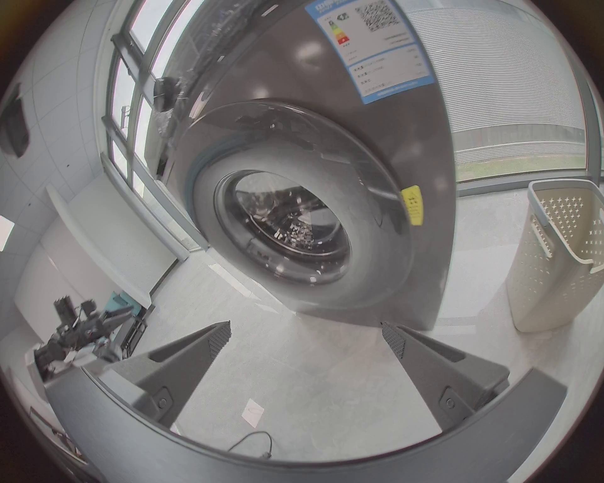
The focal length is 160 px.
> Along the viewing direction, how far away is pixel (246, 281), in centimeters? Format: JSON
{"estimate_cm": 115.6}
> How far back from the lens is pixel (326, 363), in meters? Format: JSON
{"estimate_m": 0.492}
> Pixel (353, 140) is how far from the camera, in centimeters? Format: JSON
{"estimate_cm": 14.6}
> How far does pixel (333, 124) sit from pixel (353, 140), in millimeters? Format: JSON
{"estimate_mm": 26}
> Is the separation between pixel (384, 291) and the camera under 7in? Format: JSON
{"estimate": false}
